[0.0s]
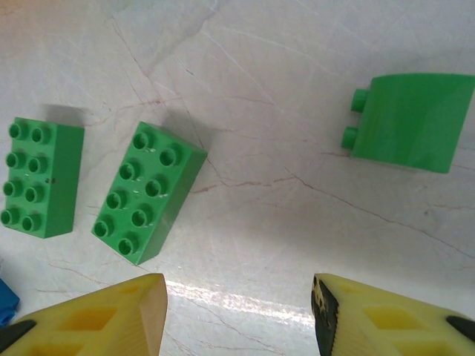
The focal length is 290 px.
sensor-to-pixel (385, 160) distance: 103 millimeters.
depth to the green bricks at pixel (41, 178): 157 millimeters.
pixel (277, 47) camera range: 138 millimeters.
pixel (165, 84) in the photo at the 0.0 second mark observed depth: 155 millimeters.
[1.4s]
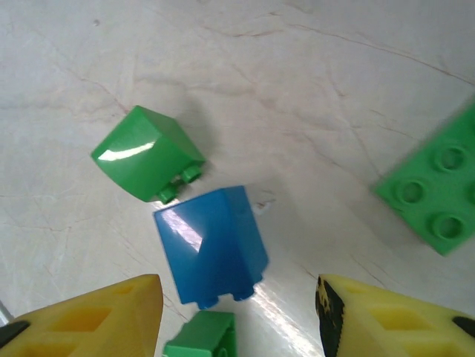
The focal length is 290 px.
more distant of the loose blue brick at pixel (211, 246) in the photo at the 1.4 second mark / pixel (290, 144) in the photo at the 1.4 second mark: Pixel (290, 144) in the photo at the 1.4 second mark.
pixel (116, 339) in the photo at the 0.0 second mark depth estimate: 58 millimeters.
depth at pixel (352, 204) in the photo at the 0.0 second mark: 130 millimeters.
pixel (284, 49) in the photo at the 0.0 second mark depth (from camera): 137 millimeters.
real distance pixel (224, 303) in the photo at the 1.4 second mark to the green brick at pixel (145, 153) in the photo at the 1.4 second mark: 82 millimeters.
